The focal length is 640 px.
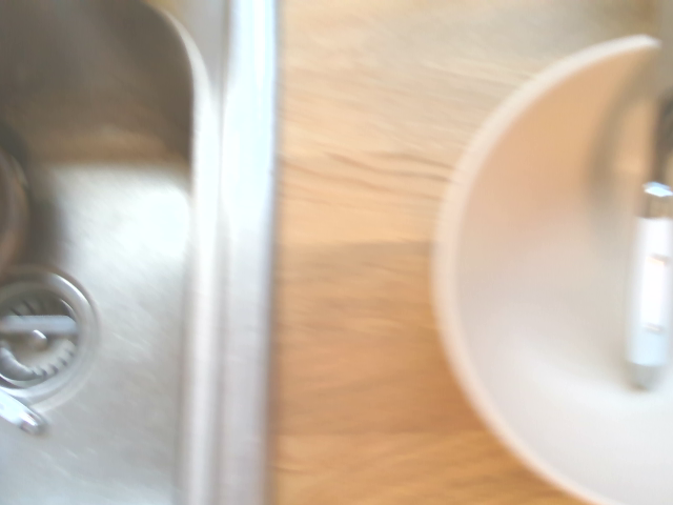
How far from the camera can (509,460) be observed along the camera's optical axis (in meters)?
0.319

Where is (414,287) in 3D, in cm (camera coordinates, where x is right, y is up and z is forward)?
(4.0, -2.1, 33.1)

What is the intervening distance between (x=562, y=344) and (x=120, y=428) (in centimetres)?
33.1

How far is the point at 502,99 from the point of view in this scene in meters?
0.345

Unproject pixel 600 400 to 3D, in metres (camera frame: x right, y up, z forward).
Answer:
(0.128, -0.075, 0.312)

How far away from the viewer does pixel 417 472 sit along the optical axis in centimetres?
31.9

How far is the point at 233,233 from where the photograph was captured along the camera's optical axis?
1.082ft

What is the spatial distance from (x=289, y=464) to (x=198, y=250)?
11.7 centimetres

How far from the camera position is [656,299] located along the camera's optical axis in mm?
314

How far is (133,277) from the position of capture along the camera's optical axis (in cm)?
49.9

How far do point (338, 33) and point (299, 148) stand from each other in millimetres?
69

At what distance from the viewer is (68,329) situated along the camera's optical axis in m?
0.496

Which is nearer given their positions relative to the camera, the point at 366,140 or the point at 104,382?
the point at 366,140

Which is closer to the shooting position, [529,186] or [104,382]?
[529,186]

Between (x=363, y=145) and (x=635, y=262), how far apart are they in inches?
5.96

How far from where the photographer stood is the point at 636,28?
0.352 meters

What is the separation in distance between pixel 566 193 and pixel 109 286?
345 mm

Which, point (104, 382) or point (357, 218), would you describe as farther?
point (104, 382)

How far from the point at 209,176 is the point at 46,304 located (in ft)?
0.788

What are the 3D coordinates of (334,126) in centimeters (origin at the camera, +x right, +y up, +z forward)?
(-0.1, 6.4, 34.2)

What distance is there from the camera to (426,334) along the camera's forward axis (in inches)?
12.91
